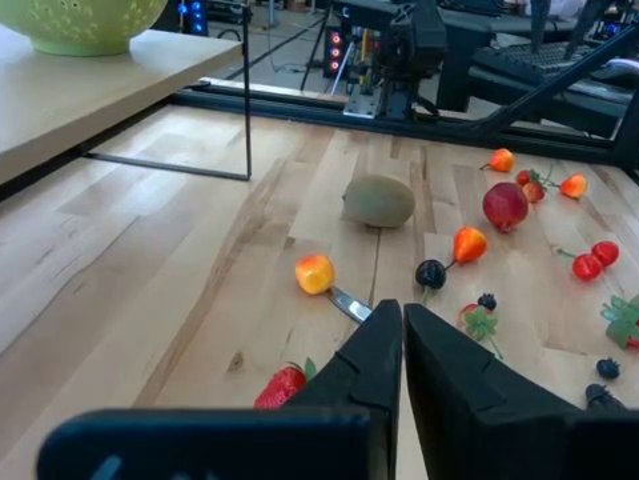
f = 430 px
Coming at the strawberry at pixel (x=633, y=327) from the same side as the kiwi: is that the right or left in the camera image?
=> left
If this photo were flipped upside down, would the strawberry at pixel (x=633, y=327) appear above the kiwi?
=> yes
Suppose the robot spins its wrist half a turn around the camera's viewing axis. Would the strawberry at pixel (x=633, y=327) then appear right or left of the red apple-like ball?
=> left
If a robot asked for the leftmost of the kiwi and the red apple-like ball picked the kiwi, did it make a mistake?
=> no
